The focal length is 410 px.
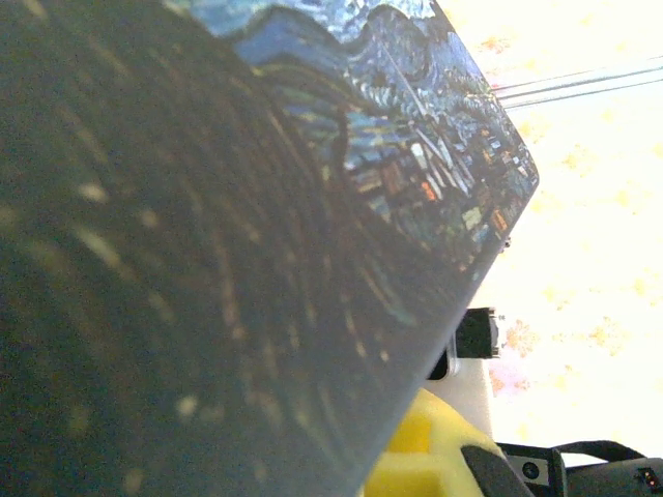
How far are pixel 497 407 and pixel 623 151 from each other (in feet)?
1.498

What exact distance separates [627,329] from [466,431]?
690 millimetres

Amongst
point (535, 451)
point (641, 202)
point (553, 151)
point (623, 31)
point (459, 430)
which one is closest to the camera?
point (459, 430)

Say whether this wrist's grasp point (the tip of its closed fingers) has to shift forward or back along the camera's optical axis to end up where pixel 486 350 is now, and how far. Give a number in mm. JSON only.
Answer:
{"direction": "forward", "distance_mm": 92}

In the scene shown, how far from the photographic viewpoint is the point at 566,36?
0.588m

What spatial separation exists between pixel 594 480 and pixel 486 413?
66 mm

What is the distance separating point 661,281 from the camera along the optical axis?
60.0cm

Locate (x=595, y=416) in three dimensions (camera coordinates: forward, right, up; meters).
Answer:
(0.593, 0.395, -0.246)

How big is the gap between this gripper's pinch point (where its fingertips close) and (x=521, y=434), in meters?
0.651

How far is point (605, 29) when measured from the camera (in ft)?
1.884

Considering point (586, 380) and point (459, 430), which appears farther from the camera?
point (586, 380)

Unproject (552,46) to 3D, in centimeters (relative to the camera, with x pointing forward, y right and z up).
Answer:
(60.7, 34.0, 30.6)

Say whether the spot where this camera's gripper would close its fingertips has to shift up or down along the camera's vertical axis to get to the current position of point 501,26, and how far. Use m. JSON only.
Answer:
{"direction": "up", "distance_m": 0.349}

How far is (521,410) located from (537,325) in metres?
0.133

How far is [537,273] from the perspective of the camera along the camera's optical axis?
25.86 inches

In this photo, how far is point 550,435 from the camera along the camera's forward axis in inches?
23.83

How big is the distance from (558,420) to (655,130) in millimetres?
479

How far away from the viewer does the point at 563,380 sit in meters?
0.615

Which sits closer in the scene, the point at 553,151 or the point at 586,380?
the point at 586,380

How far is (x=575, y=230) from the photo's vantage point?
651mm

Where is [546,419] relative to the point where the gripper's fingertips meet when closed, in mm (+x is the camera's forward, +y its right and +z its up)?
(517, 332, -223)

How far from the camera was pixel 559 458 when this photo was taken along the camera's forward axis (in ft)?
0.507

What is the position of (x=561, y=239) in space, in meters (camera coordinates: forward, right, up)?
(0.655, 0.382, 0.016)

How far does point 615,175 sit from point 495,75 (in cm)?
25.2

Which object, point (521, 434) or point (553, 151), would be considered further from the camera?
point (553, 151)

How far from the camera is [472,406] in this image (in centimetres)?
18.8

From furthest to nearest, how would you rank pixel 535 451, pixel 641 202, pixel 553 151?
pixel 553 151 → pixel 641 202 → pixel 535 451
